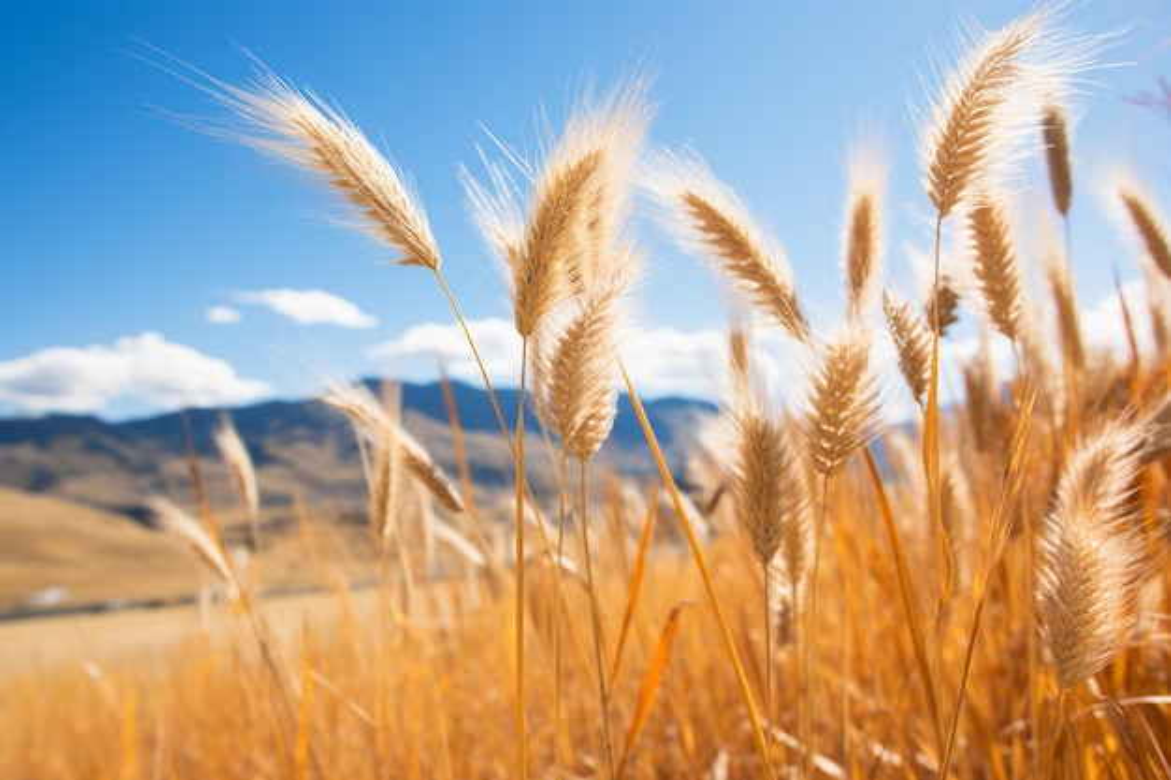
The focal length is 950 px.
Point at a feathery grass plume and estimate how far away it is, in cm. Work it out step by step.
Position in the image: (1093, 550)
Endpoints: (1074, 685), (1112, 419)
Apparent size = sqrt((1112 - 1074)^2 + (685 - 419)^2) = 269 px
Physical size: about 8.5 cm
Distance from the camera = focal length * physical size / apparent size = 950 * 8.5 / 269 = 30.0 cm
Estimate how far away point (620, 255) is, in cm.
33.9
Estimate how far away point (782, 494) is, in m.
0.310
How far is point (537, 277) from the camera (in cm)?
30.5
